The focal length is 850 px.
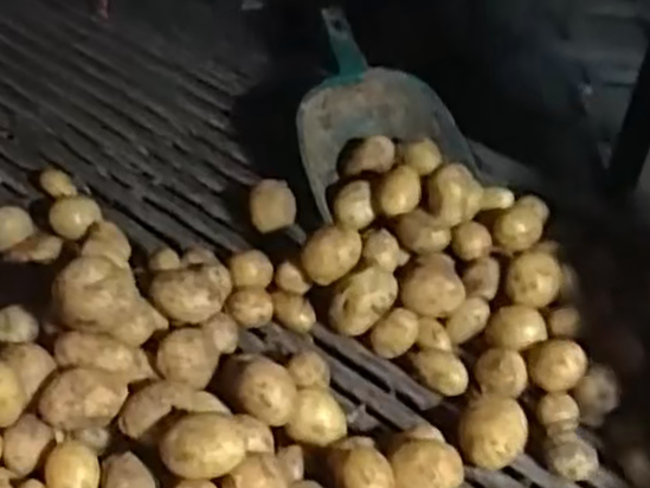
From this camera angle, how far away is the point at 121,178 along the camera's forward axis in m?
0.942

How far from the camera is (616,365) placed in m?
0.786

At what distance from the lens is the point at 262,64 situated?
109.4 cm

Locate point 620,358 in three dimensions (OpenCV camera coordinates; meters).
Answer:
(0.266, 0.105, 0.789)

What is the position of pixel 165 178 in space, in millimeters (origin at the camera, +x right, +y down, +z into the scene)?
(-182, -74, 955)

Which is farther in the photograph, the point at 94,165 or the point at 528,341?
the point at 94,165

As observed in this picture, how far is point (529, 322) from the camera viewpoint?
2.477 feet

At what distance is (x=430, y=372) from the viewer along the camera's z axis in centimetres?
73.4

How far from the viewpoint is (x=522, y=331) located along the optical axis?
0.751 meters

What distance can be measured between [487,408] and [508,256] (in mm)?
186

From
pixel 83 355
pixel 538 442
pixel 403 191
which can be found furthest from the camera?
pixel 403 191

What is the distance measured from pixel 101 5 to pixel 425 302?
2.369 ft

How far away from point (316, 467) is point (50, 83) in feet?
2.178

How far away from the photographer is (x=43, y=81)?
1.084 metres

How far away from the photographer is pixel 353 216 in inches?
34.09

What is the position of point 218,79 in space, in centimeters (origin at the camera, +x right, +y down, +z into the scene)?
(-14.0, -21.1, 111.1)

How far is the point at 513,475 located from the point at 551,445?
3.9 centimetres

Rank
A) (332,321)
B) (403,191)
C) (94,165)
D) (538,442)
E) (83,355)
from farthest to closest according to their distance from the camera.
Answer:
(94,165) → (403,191) → (332,321) → (538,442) → (83,355)

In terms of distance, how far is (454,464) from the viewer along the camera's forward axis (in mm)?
633

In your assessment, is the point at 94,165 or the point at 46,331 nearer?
the point at 46,331

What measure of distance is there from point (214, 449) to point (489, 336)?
0.306 meters

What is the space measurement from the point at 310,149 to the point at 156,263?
0.772ft

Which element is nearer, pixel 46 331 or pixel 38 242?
pixel 46 331
